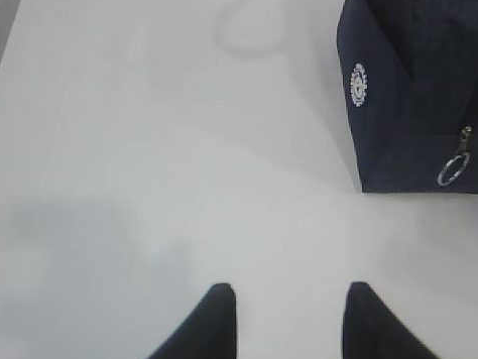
**In the picture, would the bag at (x=454, y=47) be moved right or left to get to the white round logo?
A) right B) left**
B

**Hey, if I want the gripper to line up with the bag at (x=454, y=47), should it head down or up in the picture?
A) up B) down**
A

**Would a 35 centimetres advance of the gripper push its fingertips past the spot where they're even with the bag at (x=454, y=47)?
A) No B) Yes**
B

